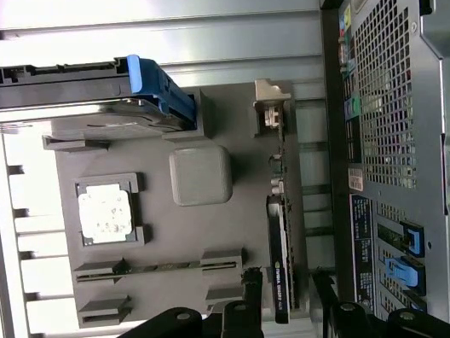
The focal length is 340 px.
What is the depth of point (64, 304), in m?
0.312
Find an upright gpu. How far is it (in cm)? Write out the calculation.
Pixel: (279, 231)
Endpoints: (274, 194), (284, 323)
Span in pixels = √((284 - 274)² + (323 - 194)²) = 129 px
Real span ≈ 9.2 cm
Distance = focal length · real span / span in pixels = 340 · 9.2 / 129 = 24.2 cm
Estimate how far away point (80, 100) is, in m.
0.151
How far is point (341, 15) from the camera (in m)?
0.278
